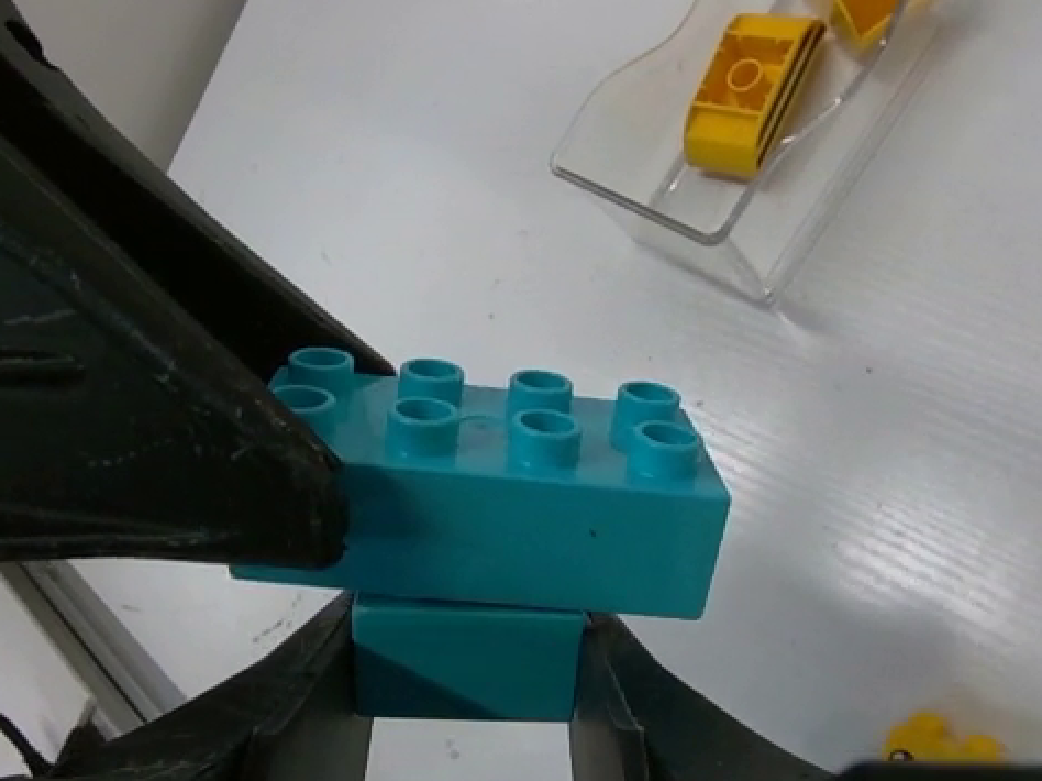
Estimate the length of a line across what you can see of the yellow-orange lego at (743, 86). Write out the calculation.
True span ≈ 3.5 cm
Edges: (709, 70), (790, 109)
Span in pixels = √((790 − 709)² + (109 − 70)²) = 90 px
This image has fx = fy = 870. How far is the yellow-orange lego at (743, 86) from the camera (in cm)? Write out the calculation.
Distance from the camera = focal length × true span ÷ span in pixels = 870 × 3.5 ÷ 90 = 33.8 cm
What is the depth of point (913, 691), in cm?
28.3
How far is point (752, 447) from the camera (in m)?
0.325
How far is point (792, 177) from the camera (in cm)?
33.5
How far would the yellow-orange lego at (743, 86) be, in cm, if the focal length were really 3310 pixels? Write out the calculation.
Distance from the camera = focal length × true span ÷ span in pixels = 3310 × 3.5 ÷ 90 = 128.7 cm
